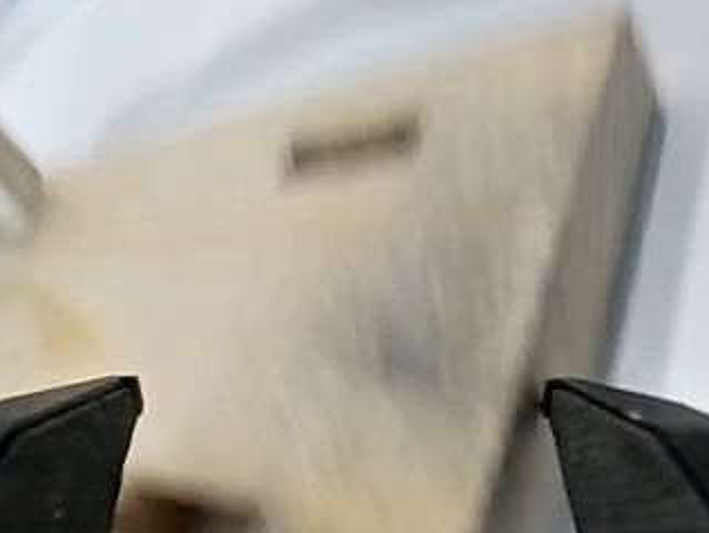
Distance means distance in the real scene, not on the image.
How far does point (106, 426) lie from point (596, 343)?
0.276 feet

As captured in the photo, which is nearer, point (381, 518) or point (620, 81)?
point (381, 518)

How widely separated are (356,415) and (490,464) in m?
0.03

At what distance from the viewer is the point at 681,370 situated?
11.6 cm

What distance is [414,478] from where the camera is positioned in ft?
0.32

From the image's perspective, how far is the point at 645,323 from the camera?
0.411 ft

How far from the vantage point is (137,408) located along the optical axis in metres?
0.09

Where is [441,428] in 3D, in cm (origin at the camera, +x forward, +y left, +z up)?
(9.9, -1.3, -2.4)

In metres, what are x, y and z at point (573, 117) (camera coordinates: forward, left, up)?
(0.131, -0.040, 0.027)

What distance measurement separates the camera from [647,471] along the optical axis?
0.229 ft

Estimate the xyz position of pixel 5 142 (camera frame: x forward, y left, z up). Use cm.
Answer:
(25.6, 13.0, 4.5)

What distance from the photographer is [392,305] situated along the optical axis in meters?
0.12

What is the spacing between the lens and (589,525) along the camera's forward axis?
0.267 feet

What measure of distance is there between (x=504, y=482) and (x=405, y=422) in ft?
0.06

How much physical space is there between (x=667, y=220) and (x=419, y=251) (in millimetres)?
52

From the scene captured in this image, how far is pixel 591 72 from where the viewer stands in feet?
0.45

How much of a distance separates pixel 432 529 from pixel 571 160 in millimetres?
70

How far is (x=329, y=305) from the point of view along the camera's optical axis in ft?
0.42

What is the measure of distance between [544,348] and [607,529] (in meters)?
0.03
